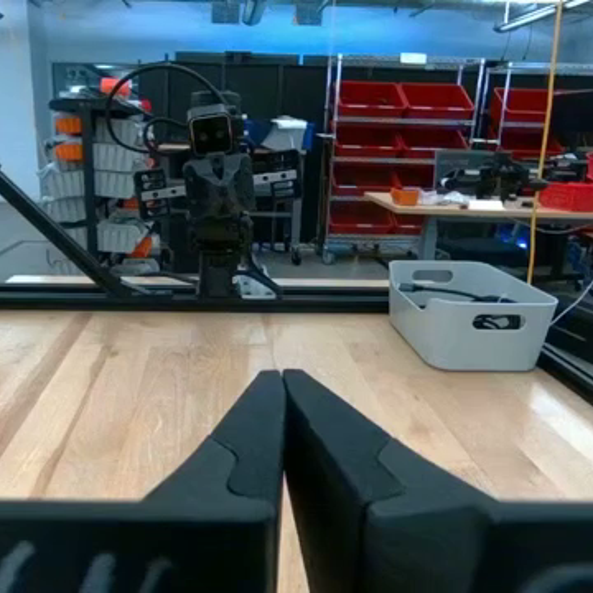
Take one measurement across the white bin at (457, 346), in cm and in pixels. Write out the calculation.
Physical size ~ 18.2 cm
Edge pixels: (391, 316), (552, 316)
Size in the image = 552 - 391 = 161 px
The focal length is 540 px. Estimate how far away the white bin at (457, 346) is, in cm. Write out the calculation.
Distance from the camera = focal length * physical size / size in the image = 540 * 18.2 / 161 = 61.0 cm
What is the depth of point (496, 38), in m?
4.616
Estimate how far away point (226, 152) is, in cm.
59.4
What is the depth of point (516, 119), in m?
4.049
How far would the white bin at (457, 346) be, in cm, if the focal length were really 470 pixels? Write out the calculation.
Distance from the camera = focal length * physical size / size in the image = 470 * 18.2 / 161 = 53.1 cm
